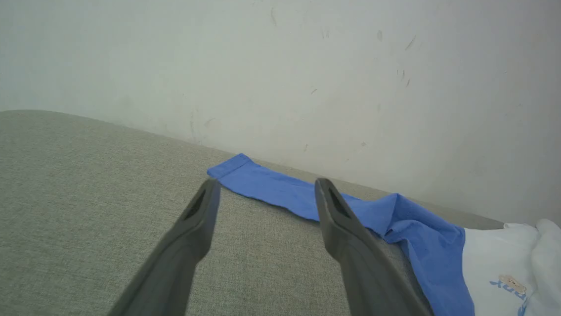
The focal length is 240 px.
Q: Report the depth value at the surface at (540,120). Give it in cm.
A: About 56.0 cm from the camera.
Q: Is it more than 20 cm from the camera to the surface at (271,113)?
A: yes
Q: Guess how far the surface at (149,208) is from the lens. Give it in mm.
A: That's 250 mm.
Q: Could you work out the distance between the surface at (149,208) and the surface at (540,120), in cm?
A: Straight line: 82.4 cm.
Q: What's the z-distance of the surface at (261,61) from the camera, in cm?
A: Approximately 48.7 cm.
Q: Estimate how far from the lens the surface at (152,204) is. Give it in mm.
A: It's about 257 mm away.
